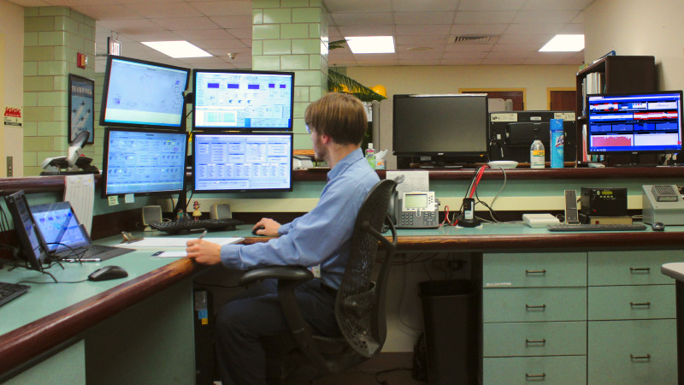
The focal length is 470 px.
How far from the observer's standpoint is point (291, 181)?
2.25 meters

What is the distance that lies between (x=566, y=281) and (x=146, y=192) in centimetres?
179

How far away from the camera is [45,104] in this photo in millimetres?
4898

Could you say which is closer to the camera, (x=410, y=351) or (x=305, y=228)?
(x=305, y=228)

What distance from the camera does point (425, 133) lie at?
263cm

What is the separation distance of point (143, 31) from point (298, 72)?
104 inches

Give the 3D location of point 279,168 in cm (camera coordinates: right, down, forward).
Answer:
(-30, -11, 223)

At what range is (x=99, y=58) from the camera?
22.6 feet

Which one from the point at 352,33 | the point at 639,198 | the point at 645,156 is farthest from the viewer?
the point at 352,33

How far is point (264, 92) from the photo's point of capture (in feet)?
7.31

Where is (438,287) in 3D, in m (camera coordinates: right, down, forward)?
(0.48, 0.47, 2.34)

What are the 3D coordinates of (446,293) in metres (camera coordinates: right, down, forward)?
(0.50, 0.48, 2.21)

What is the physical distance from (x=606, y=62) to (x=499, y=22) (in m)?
2.06

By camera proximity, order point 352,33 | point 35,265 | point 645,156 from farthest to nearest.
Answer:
point 352,33
point 645,156
point 35,265

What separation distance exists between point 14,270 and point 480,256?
161 cm

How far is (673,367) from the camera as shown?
188 centimetres

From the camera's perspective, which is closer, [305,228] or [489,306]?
[305,228]

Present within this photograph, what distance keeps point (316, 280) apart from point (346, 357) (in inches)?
11.7

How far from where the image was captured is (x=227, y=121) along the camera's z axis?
2.19 metres

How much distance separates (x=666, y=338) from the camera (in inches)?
74.0

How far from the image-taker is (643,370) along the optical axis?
6.14ft

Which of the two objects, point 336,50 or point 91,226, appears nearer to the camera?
point 91,226

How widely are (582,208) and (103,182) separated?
7.00ft
